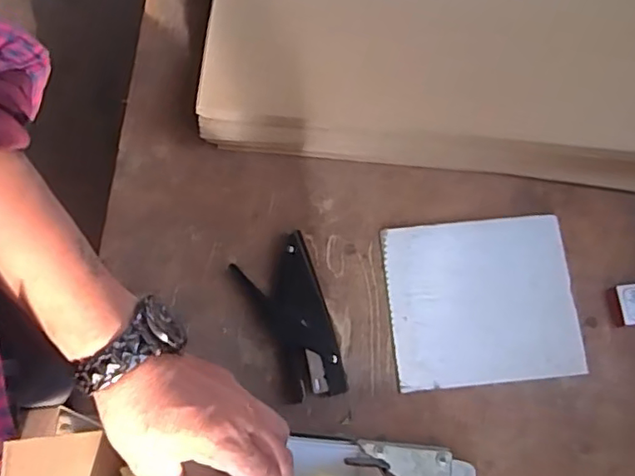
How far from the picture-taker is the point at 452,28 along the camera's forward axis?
560 mm

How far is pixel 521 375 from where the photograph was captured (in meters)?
0.540

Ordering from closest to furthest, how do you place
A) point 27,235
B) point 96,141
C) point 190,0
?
point 27,235 < point 190,0 < point 96,141

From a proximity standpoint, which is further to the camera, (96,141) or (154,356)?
(96,141)

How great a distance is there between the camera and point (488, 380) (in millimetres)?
538

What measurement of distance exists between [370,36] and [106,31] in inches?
44.80

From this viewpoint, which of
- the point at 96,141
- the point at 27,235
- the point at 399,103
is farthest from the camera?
the point at 96,141

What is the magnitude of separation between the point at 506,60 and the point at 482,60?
23mm

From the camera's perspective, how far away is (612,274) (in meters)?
0.572

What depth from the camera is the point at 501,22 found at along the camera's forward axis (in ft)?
1.839

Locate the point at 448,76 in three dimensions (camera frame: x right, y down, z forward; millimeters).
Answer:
(122, -151, 548)

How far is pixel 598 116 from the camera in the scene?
1.732ft

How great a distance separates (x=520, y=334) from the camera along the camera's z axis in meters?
0.553

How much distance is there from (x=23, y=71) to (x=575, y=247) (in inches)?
19.71

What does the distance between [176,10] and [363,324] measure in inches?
15.55

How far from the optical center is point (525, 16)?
1.844 ft

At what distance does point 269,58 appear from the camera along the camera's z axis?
54.3 centimetres

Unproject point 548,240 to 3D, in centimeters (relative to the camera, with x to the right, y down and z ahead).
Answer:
(22.7, 0.3, 57.5)

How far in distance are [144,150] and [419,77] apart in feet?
0.913

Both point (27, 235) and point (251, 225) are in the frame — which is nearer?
point (27, 235)

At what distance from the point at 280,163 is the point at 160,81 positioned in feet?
0.506

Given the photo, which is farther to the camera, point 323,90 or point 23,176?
point 323,90

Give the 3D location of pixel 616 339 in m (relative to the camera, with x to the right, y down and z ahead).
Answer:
(0.281, 0.096, 0.552)
